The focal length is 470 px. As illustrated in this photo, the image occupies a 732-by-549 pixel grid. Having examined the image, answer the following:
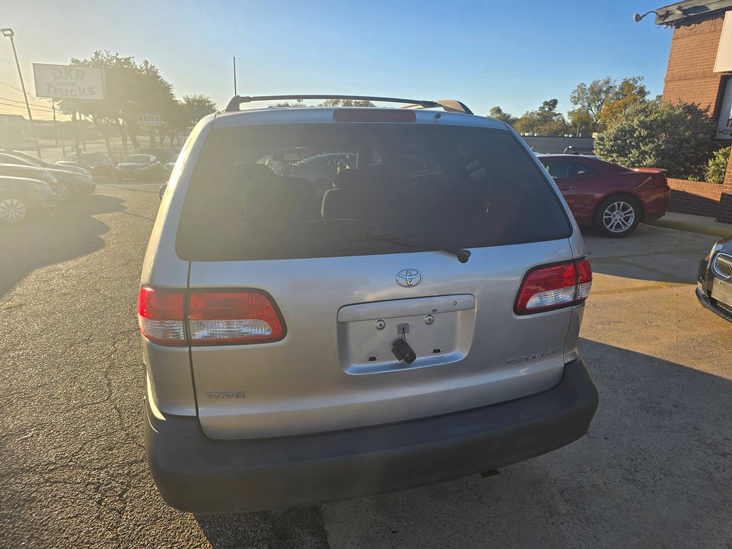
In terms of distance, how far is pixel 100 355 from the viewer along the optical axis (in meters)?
4.01

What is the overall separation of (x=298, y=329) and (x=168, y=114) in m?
56.2

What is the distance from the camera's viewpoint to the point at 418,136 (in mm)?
2199

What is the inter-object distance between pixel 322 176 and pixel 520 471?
8.00 feet

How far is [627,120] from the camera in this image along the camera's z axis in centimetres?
1338

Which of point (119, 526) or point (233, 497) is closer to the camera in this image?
point (233, 497)

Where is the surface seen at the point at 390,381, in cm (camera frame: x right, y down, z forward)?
(10, 41, 183)

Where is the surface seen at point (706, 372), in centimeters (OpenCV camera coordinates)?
(270, 77, 375)

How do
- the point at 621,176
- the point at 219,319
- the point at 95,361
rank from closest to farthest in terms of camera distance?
1. the point at 219,319
2. the point at 95,361
3. the point at 621,176

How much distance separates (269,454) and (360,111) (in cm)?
151

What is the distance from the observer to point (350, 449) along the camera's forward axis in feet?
5.76

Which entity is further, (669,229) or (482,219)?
(669,229)

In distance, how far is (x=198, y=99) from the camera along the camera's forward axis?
73688 mm

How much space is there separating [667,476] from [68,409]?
3726mm

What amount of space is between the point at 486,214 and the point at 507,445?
96cm

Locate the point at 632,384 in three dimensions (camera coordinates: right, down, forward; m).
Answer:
(2.01, 0.82, 3.56)

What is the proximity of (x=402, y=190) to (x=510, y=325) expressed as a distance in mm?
730

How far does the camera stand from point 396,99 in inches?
114

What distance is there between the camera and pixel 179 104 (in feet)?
178

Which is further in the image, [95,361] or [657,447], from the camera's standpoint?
[95,361]

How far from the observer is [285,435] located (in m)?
1.77

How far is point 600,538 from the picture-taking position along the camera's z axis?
2182 millimetres

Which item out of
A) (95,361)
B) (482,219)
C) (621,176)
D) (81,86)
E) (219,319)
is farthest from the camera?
(81,86)
